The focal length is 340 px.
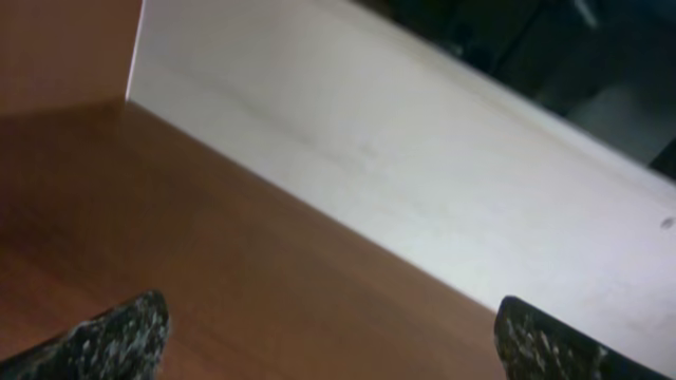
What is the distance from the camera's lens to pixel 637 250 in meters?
0.638

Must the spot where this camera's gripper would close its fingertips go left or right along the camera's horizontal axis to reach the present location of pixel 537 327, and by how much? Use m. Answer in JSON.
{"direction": "right", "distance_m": 0.047}

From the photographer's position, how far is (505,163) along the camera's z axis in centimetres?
63.3

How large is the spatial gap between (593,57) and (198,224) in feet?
2.388

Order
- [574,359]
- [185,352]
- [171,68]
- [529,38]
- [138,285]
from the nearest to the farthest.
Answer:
1. [574,359]
2. [185,352]
3. [138,285]
4. [529,38]
5. [171,68]

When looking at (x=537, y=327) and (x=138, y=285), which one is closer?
(x=537, y=327)

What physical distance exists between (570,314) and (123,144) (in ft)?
3.086

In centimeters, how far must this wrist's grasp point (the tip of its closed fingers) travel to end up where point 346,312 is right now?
46.0

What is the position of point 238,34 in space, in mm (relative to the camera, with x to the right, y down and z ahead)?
(-192, -298, 650)

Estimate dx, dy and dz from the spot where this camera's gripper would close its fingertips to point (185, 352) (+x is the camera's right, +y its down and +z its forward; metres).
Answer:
(-0.164, 0.140, 0.270)

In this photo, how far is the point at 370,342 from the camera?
502mm

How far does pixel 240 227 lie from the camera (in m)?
0.572

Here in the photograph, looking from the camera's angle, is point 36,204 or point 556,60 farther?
point 556,60

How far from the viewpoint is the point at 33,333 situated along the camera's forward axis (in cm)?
31.4

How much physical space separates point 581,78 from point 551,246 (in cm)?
31.7

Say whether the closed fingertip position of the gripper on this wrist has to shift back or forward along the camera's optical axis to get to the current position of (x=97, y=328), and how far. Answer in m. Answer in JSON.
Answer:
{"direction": "back", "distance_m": 0.027}

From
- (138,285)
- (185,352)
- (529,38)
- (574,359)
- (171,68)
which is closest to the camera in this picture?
(574,359)

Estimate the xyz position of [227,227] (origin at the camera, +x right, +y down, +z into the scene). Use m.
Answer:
(-0.181, 0.060, 0.557)

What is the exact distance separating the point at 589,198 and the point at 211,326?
0.666m

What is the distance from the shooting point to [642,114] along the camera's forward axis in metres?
0.608

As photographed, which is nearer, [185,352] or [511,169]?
[185,352]

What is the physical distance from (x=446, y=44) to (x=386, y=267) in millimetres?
441

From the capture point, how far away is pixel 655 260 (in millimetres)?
638

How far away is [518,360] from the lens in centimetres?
8.6

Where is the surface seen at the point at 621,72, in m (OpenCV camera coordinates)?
(0.496, -0.208, 0.595)

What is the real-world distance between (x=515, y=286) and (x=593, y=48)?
473 mm

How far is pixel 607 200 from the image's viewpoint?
618mm
